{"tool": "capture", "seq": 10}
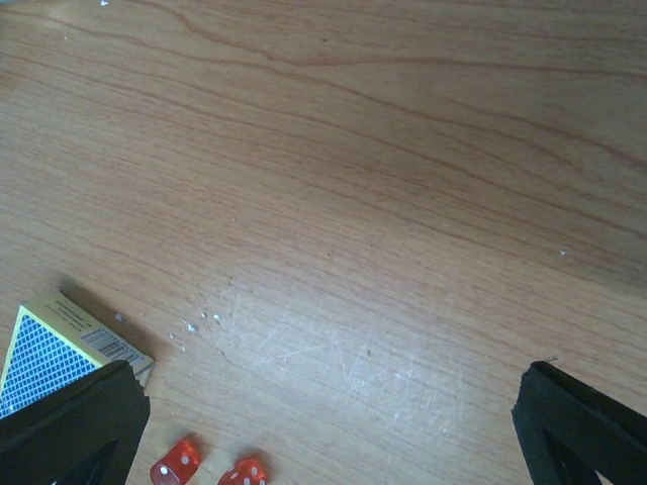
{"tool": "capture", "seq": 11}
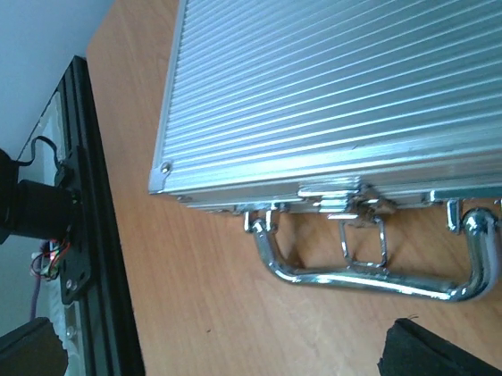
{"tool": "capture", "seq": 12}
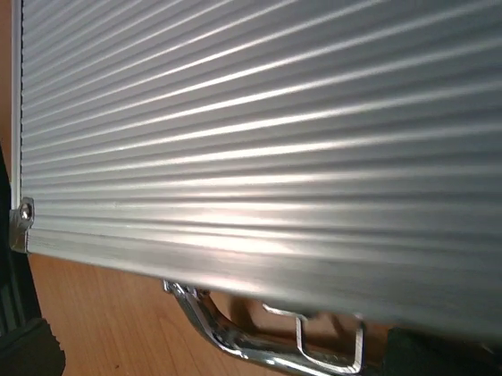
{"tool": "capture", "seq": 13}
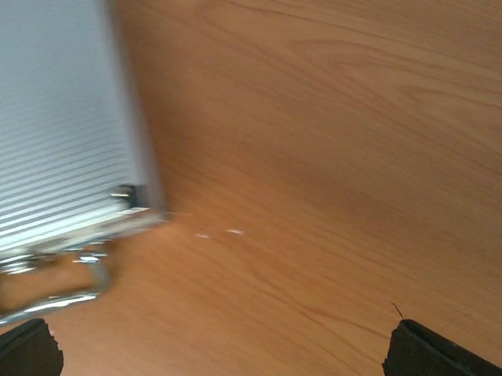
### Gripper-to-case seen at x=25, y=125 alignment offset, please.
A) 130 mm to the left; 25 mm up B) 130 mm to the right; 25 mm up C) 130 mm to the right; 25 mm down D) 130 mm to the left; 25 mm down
A

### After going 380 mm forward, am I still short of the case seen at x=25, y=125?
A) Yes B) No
B

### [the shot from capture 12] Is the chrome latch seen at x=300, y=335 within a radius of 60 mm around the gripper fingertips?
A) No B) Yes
B

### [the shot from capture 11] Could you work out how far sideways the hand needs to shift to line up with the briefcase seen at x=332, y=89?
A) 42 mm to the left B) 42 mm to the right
B

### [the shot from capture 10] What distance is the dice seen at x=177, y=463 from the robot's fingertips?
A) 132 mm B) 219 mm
A

